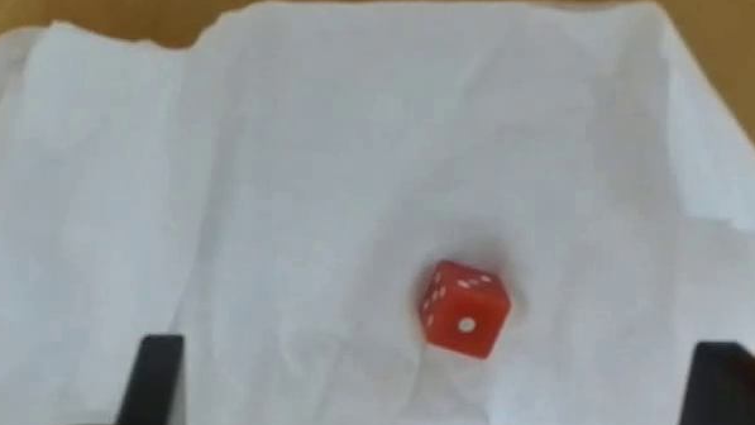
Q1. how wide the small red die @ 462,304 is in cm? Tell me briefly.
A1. 1.8 cm wide.

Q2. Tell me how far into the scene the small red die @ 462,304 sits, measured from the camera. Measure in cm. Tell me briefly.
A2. About 20.4 cm.

